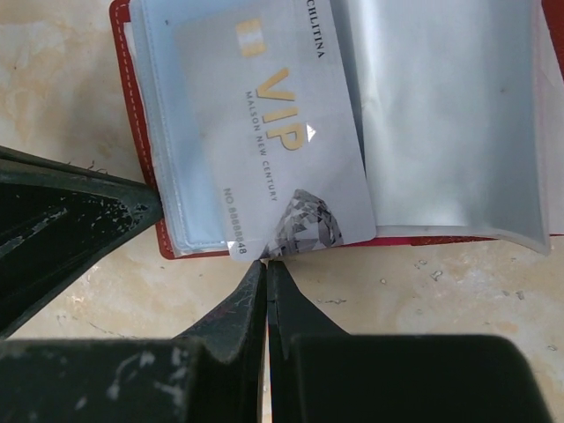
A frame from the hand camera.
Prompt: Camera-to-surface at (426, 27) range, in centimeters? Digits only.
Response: 10.8

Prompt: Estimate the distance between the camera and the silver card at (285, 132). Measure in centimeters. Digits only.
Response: 12.9

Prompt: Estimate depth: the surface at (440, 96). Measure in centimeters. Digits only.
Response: 11.0

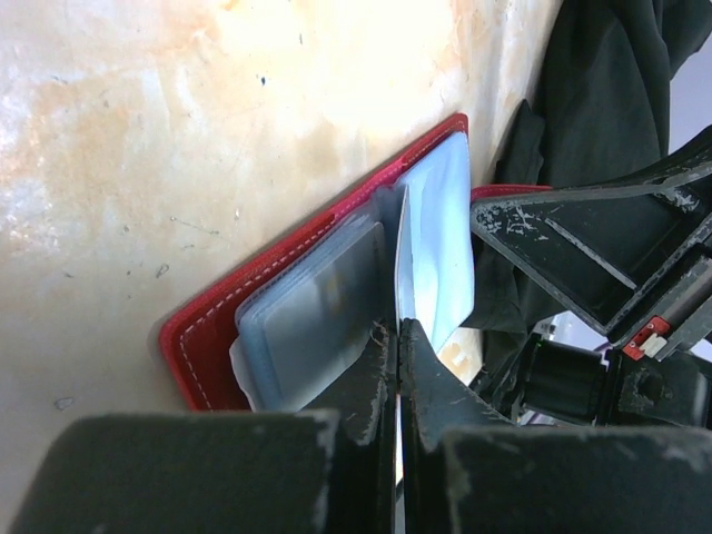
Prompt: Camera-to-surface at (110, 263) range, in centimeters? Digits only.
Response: 9.2

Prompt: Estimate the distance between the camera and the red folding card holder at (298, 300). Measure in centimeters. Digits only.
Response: 12.3

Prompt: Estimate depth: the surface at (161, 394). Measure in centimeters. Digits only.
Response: 10.7

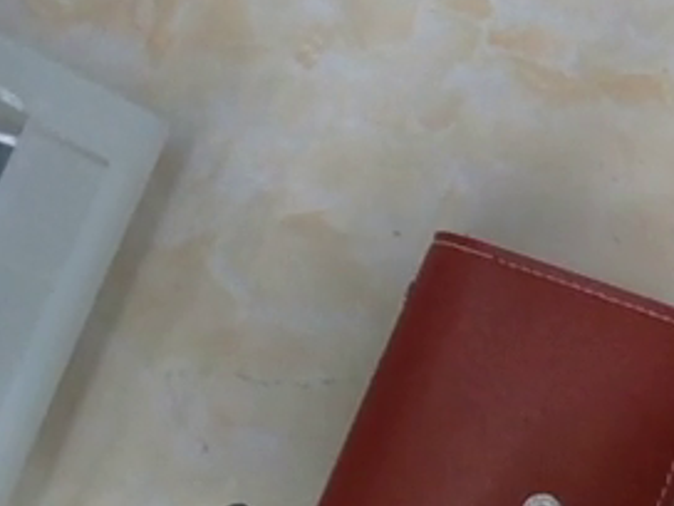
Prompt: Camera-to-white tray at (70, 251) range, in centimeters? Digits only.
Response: 27.0

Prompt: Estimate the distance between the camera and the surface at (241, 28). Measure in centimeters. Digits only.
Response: 30.8

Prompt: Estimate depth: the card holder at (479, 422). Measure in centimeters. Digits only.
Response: 23.3

